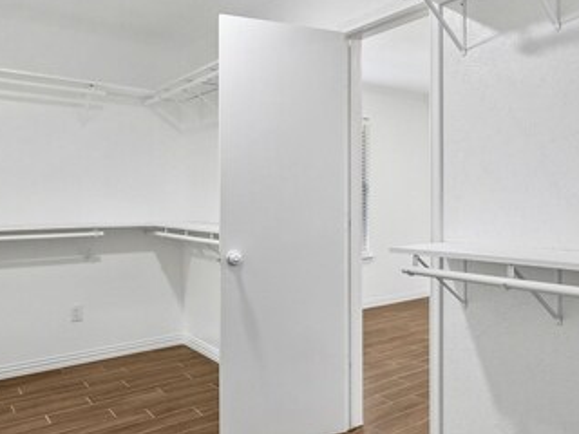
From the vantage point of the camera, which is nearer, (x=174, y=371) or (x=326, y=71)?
(x=326, y=71)

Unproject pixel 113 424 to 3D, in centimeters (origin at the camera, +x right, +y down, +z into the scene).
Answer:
(-89, 109, 321)

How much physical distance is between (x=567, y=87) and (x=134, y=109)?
3550 millimetres

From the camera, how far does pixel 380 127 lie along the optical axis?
585 cm

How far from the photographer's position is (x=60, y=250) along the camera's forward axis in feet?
13.9

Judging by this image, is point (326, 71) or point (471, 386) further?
point (326, 71)

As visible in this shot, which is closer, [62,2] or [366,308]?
[62,2]

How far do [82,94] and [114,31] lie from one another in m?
0.53

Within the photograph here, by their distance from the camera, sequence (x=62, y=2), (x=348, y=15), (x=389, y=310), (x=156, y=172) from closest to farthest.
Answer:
(x=348, y=15) → (x=62, y=2) → (x=156, y=172) → (x=389, y=310)

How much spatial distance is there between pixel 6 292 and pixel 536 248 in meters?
3.57

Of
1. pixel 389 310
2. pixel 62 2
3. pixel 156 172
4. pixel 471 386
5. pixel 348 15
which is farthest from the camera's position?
pixel 389 310

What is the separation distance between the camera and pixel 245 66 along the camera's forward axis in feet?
8.58

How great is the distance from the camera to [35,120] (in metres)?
4.19

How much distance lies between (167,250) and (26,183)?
1068 millimetres

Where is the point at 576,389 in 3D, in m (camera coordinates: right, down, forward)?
(0.93, 0.56, 1.68)

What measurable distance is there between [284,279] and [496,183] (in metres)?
1.18

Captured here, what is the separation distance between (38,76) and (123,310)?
175 centimetres

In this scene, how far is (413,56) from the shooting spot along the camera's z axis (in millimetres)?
4509

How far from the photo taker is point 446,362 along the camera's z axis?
2.16m

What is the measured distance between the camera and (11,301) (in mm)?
4120

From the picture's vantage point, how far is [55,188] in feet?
14.0

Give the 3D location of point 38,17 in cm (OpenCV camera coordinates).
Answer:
(-166, -137, 407)

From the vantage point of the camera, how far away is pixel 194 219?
4466 mm
